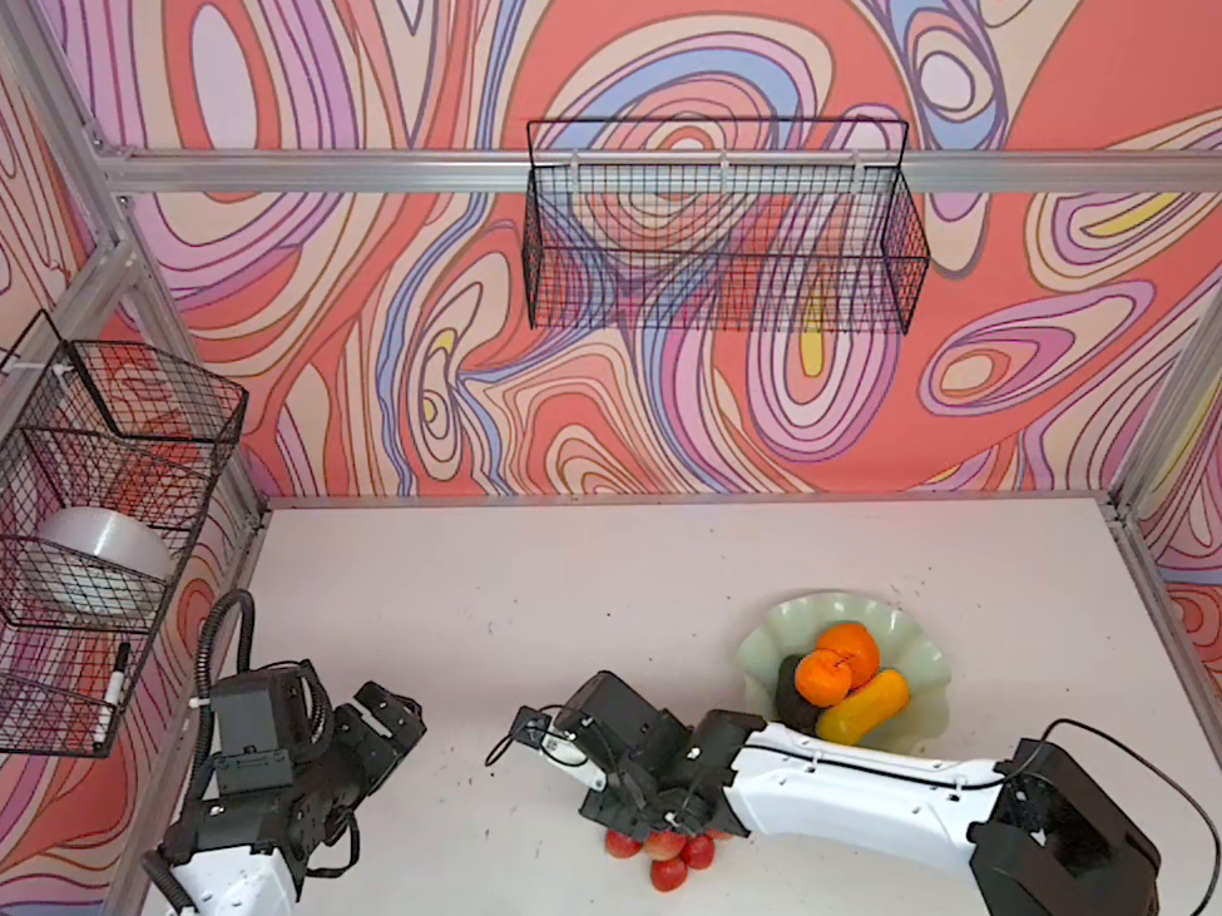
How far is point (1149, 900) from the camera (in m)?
0.526
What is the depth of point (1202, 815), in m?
0.523
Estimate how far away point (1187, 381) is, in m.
1.121
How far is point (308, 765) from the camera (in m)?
0.688
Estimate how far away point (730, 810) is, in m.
0.627
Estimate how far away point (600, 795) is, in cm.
79.2
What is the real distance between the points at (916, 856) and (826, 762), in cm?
7.8
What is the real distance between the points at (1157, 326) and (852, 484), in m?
0.405
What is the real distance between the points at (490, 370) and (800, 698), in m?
0.551
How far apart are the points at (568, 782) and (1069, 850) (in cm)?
40.2
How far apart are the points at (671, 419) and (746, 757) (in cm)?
65.9
